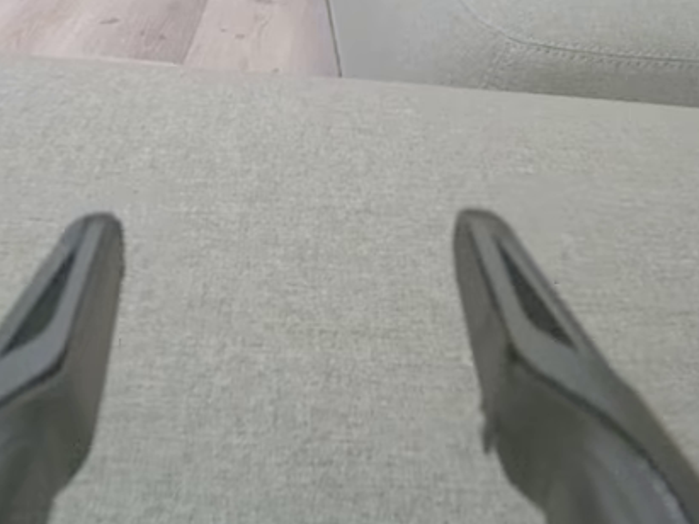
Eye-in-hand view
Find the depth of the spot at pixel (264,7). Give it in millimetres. about 1447mm
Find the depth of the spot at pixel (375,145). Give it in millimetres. about 336mm
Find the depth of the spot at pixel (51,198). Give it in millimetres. about 278mm
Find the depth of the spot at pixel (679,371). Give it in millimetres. about 241mm
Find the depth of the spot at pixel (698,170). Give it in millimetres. about 349mm
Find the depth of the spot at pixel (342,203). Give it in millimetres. about 291mm
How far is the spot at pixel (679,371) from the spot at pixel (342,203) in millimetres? about 117mm
